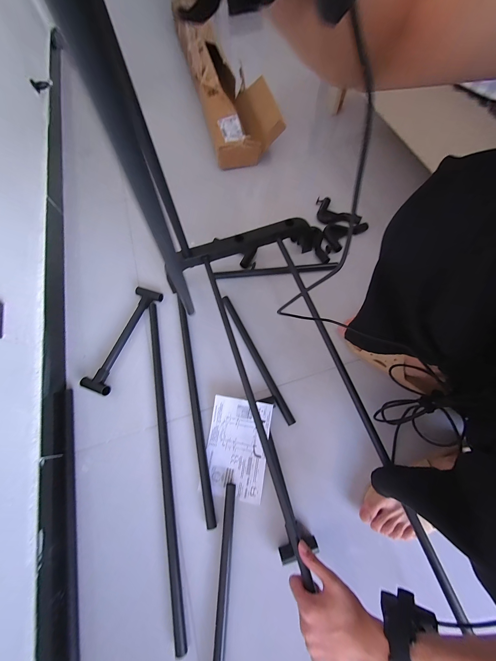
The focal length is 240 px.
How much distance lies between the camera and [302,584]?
38.0 centimetres

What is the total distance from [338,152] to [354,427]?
3.132ft

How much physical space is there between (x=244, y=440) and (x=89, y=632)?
48.2 cm

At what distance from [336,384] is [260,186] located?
81.3cm

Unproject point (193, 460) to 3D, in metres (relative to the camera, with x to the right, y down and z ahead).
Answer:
(-0.129, 0.309, 0.568)

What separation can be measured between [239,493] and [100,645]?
1.391 ft

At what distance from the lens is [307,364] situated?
2.024 ft

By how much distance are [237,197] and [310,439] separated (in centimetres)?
90.4

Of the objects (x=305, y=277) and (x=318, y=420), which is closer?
(x=318, y=420)

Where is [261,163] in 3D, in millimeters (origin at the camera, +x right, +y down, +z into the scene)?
(52, -638, 912)

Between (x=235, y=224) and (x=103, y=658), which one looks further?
(x=235, y=224)

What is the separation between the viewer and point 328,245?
2.410ft

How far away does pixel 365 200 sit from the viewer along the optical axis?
846 millimetres

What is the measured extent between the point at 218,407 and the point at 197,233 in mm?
751

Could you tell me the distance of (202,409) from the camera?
582 millimetres

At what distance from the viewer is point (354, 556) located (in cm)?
50.2

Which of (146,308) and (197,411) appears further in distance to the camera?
(146,308)

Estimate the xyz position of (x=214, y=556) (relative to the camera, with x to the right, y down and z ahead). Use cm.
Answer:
(-7.2, 48.2, 50.8)

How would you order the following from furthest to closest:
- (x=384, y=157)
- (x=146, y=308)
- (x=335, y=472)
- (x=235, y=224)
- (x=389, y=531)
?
(x=235, y=224) → (x=384, y=157) → (x=146, y=308) → (x=335, y=472) → (x=389, y=531)

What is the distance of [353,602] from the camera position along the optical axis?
34.6 cm

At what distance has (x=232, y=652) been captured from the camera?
0.513 metres

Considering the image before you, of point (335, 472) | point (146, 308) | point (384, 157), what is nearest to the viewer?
point (335, 472)

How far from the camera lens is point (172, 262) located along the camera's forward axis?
1.965ft
